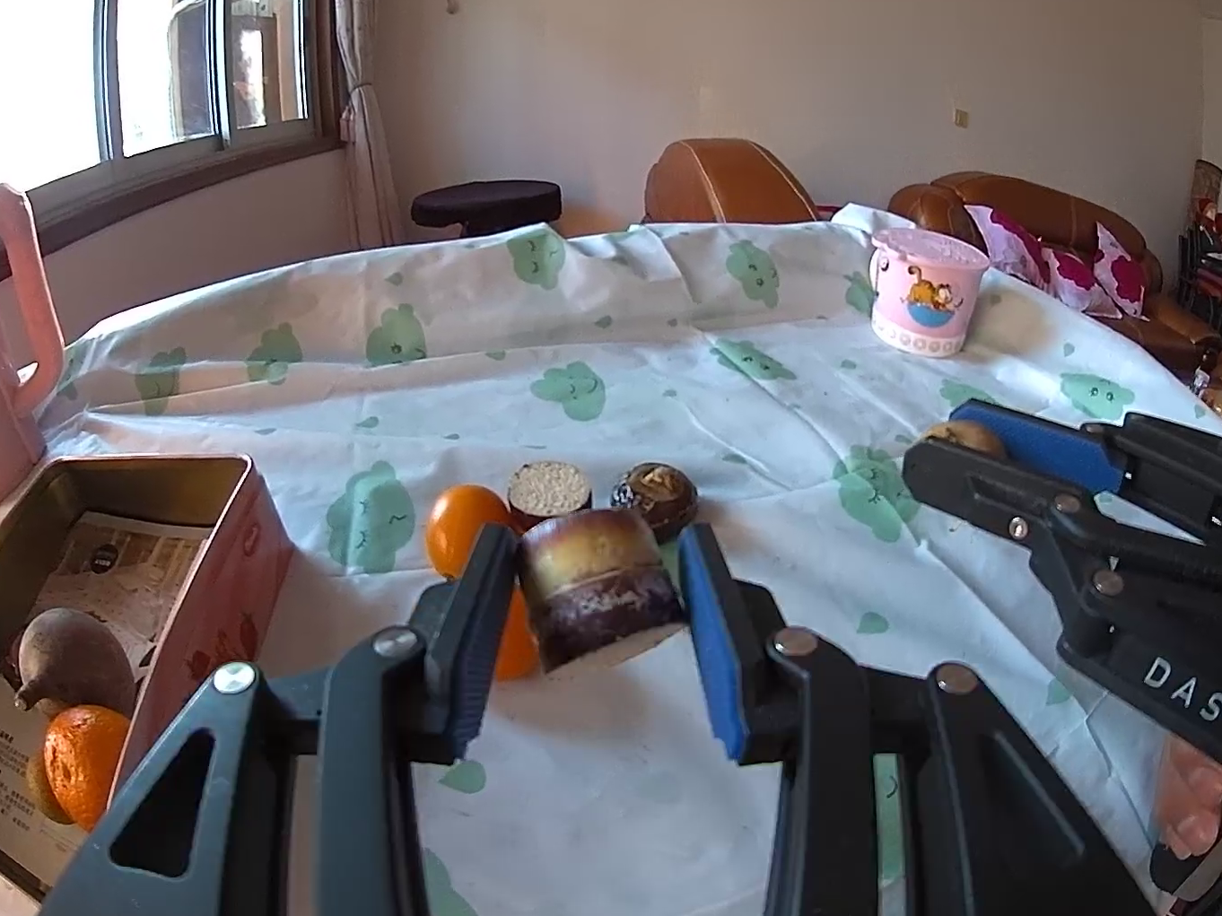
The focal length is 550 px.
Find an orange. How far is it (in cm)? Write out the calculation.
Pixel: (458, 513)
Opposite edges: (426, 554), (497, 494)
Apparent size = √((497 − 426)² + (554 − 494)²) = 93 px
Actual size ≈ 3.6 cm
Depth = focal length × actual size ÷ apparent size = 550 × 3.6 ÷ 93 = 21.3 cm
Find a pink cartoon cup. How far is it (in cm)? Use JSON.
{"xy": [922, 274], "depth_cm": 35.1}
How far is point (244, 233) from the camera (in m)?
1.43
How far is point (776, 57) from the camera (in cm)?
201.7
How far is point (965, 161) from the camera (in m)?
2.15
